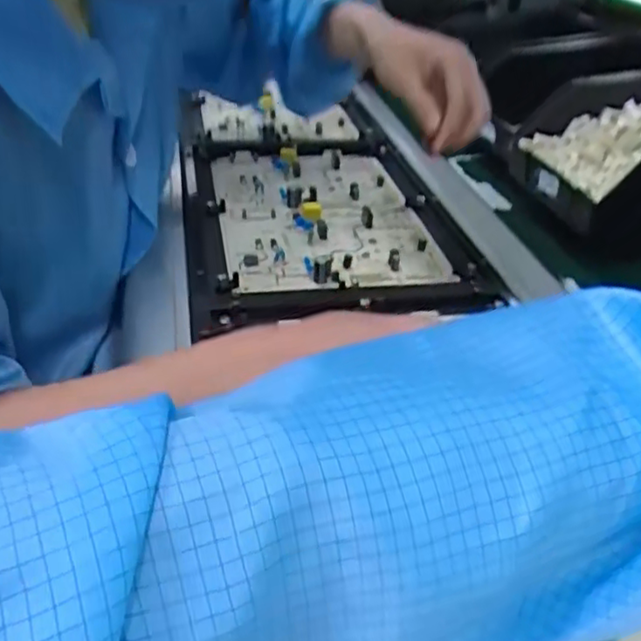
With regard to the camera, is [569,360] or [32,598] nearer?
[32,598]

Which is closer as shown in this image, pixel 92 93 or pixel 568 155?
pixel 92 93

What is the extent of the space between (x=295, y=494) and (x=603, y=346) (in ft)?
0.42

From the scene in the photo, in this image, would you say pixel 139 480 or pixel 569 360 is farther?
pixel 569 360

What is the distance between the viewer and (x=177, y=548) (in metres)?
0.16

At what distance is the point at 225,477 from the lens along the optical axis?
164 mm

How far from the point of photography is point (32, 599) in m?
0.14

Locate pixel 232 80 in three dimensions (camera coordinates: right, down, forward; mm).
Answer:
(-97, -265, 709)

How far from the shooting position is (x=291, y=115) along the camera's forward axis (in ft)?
2.53

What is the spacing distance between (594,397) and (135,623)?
14.7cm

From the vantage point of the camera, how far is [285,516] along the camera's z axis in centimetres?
16.2

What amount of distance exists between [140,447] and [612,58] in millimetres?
670

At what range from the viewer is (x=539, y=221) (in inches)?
24.28

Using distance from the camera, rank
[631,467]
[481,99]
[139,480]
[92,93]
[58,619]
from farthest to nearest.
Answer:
1. [481,99]
2. [92,93]
3. [631,467]
4. [139,480]
5. [58,619]

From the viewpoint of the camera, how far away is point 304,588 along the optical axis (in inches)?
6.51

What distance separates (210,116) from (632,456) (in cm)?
72.0

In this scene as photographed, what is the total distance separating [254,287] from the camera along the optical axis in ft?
1.71

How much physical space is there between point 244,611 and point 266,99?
2.380 ft

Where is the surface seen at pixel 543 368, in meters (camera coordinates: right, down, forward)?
(0.073, 0.016, 0.209)

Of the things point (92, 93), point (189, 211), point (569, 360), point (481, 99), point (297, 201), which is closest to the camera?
point (569, 360)

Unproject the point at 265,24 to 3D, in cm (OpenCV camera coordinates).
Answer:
(-4.9, -26.4, 57.2)

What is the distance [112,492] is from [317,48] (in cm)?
57.8

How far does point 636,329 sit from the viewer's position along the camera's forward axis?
226 millimetres
